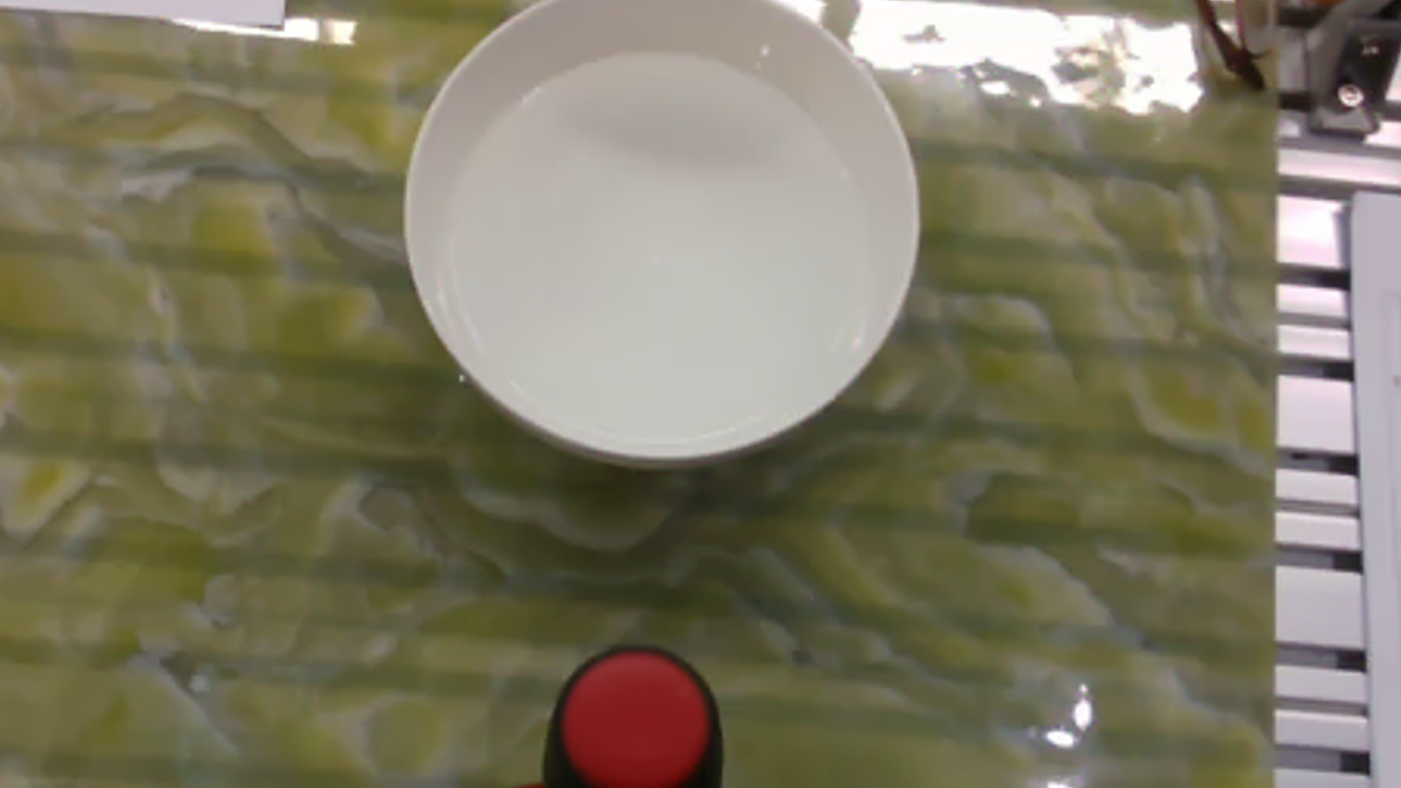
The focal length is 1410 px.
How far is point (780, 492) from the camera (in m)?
0.566
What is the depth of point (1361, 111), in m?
0.608
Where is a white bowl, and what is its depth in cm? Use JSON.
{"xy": [664, 182], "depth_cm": 56.6}
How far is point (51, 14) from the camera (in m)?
0.588
